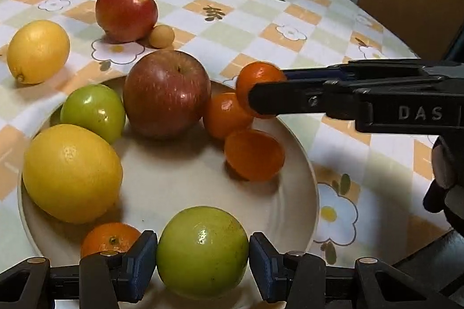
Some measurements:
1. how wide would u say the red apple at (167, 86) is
6.0cm.
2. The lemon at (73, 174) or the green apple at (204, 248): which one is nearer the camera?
The green apple.
